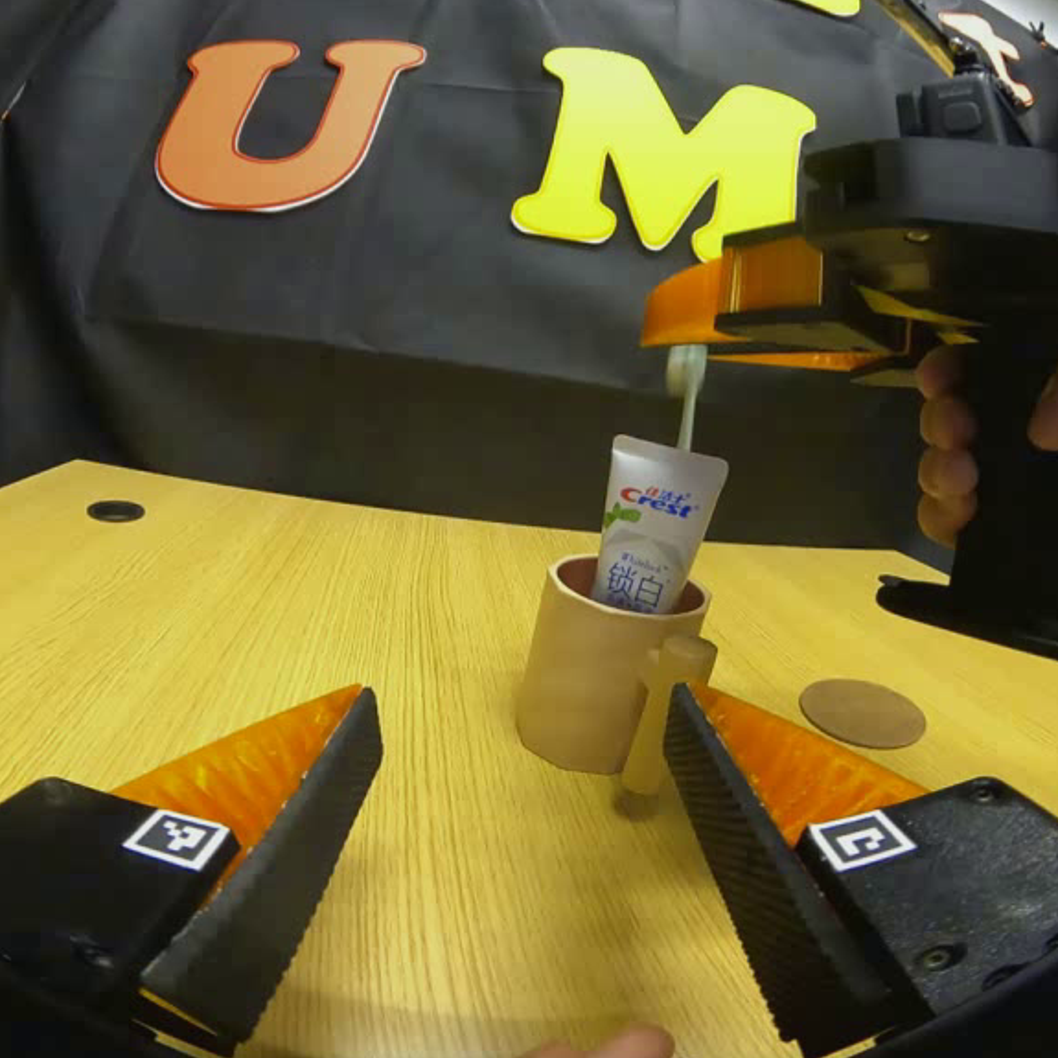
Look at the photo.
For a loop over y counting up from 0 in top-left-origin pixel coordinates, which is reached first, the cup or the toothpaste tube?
the toothpaste tube
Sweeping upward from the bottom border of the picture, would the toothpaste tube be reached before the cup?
no
